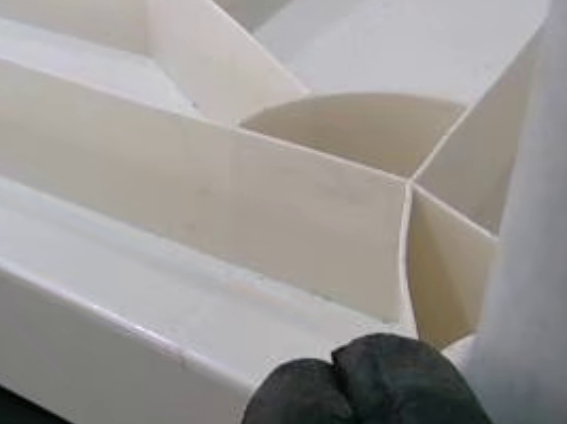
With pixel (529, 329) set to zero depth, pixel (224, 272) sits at 3.5 inches.
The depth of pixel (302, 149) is 6.3 inches.
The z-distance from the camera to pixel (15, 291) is 6.4 inches.
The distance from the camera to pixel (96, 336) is 6.1 inches.
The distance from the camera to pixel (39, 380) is 6.7 inches.
